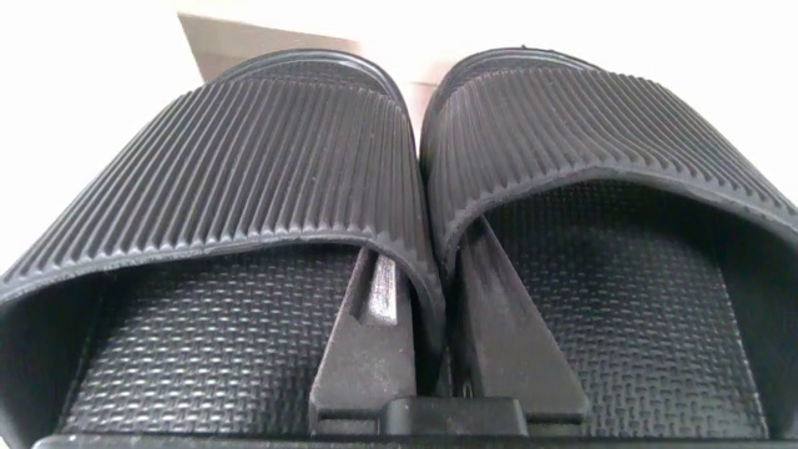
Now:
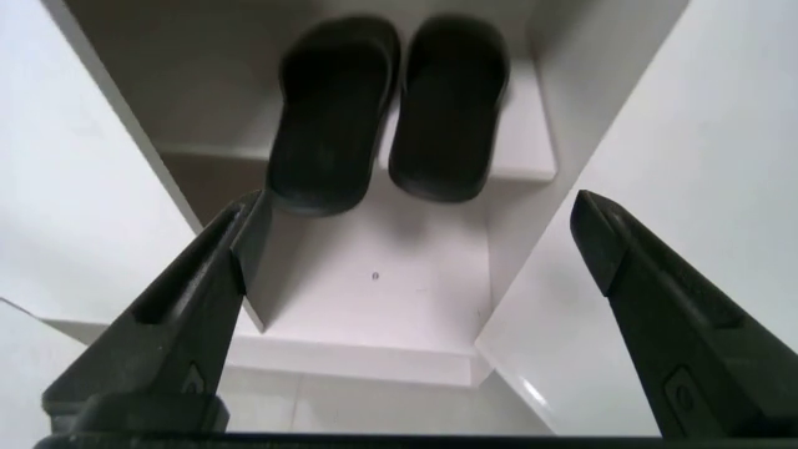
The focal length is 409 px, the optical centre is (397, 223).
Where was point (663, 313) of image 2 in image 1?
on the gripper
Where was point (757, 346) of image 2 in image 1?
on the gripper
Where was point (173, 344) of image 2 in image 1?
on the gripper
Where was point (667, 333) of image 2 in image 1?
on the gripper
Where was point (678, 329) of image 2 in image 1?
on the gripper
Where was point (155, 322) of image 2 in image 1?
on the gripper
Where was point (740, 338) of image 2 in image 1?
on the gripper
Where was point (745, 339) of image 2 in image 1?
on the gripper
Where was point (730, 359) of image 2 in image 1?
on the gripper
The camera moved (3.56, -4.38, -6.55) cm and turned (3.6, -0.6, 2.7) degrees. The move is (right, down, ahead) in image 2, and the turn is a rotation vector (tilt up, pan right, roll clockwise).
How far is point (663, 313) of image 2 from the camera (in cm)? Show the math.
Same point in image 1: it moves with the camera, so can't triangulate
Depth by eye ≈ 8.4 cm
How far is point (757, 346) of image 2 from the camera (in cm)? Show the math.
Same point in image 1: it moves with the camera, so can't triangulate
Depth by eye ≈ 7.1 cm
